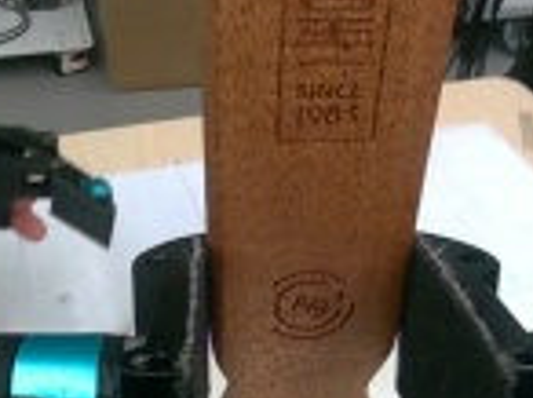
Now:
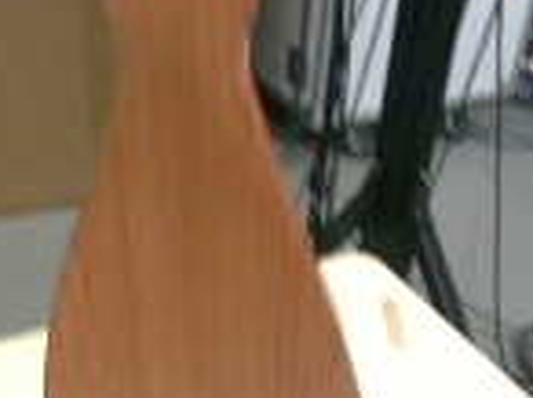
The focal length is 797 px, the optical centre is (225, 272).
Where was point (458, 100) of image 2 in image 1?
out of view
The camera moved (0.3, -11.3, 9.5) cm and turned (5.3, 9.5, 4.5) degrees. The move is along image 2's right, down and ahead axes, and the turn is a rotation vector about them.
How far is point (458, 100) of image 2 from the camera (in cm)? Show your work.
Match in image 1: out of view, so can't triangulate
Depth by eye ≈ 231.1 cm
